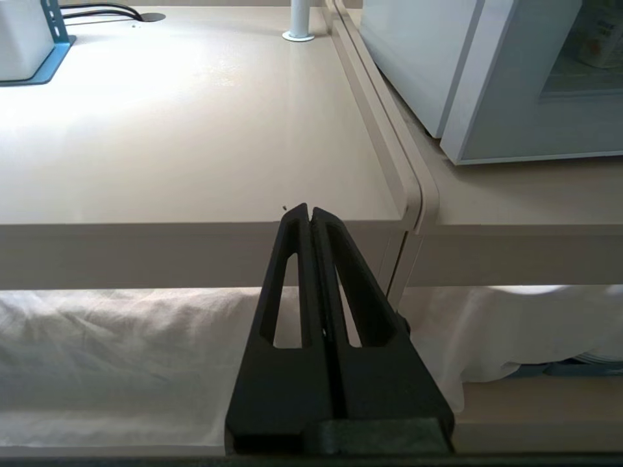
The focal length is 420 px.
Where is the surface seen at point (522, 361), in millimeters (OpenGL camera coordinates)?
(373, -230, -785)

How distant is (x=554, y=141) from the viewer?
45.1 centimetres

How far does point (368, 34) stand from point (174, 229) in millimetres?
467

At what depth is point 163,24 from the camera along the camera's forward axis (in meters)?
0.76

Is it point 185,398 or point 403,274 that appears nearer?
point 403,274

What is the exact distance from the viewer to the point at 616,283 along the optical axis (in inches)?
19.29

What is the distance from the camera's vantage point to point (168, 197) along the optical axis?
0.39m

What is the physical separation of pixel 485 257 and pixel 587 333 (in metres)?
0.45

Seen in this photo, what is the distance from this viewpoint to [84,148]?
44.3cm

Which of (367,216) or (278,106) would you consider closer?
(367,216)

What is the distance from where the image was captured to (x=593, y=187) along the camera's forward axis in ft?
1.50

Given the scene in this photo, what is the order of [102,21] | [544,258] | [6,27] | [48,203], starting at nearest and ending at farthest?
[48,203] → [544,258] → [6,27] → [102,21]

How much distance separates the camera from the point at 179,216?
372mm

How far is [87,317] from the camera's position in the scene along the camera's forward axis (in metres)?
0.65

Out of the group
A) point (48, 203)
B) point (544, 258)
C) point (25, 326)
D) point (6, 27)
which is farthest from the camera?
point (25, 326)

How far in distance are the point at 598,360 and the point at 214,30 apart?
94.2 centimetres

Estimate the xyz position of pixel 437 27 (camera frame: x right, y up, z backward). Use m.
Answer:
(0.130, 0.216, -0.457)

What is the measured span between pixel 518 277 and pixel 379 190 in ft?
0.60

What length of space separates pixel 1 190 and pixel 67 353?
1.270 feet

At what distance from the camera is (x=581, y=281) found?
0.48 m

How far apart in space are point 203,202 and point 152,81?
0.957ft

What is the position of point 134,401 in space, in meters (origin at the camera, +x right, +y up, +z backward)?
(-0.311, -0.295, -0.703)

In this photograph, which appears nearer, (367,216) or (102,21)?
(367,216)
